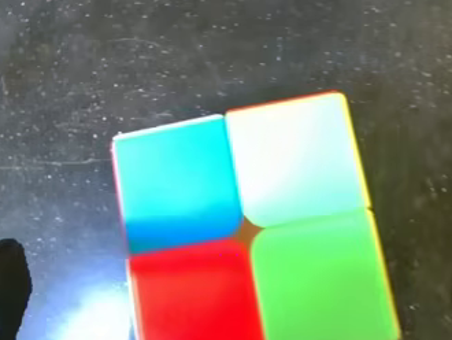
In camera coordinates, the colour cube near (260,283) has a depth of nine centimetres.
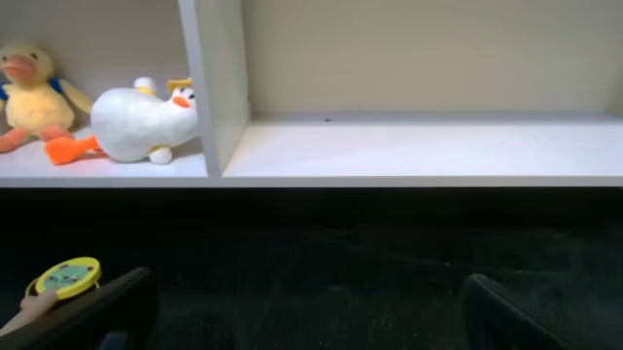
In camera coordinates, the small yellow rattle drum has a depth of twenty-nine centimetres.
